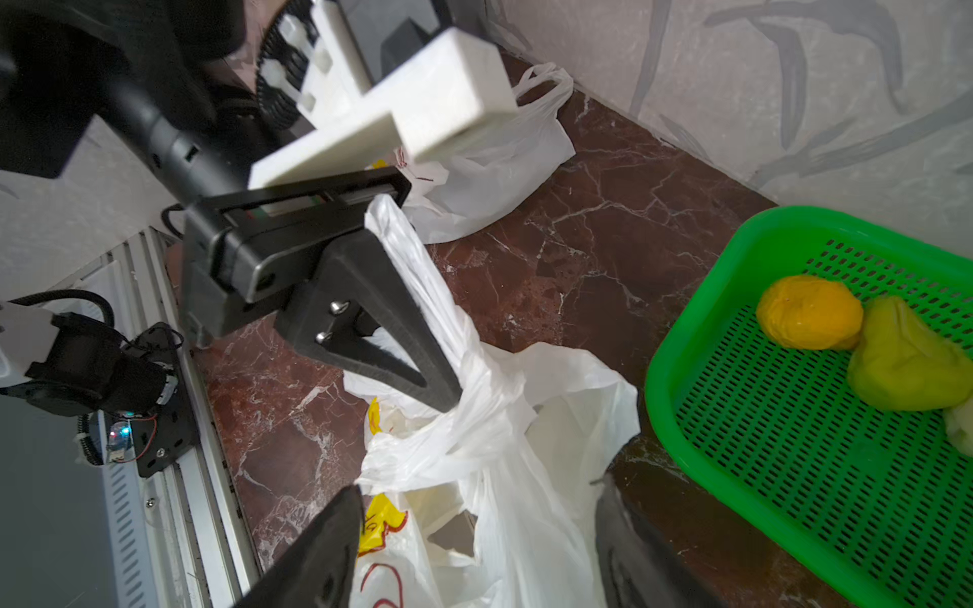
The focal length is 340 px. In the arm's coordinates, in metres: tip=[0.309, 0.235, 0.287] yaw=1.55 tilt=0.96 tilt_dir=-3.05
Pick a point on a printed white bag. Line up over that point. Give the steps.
Printed white bag: pixel (468, 191)
Spot straight below the gripper: (519, 501)
Gap right in the picture ≈ -0.052 m
Gap up in the picture ≈ 0.359 m
Picture right, in the arm's axes = (cos(yaw), sin(yaw)) = (cos(1.55), sin(1.55)) = (0.021, 1.000)
Picture up, in the arm's axes = (-sin(yaw), cos(yaw)) = (-1.000, 0.021)
Move = gap right × picture right + gap up × picture up = -0.052 × (0.021, 1.000) + 0.359 × (-1.000, 0.021) = (-0.360, -0.044) m
New position = tip + move = (0.309, 0.235) + (-0.360, -0.044) = (-0.051, 0.191) m
Length of the move = √((-0.360)² + (-0.044)²) = 0.363 m
Lined up before the move (within 0.02 m)? 0.363 ≥ 0.02, so no
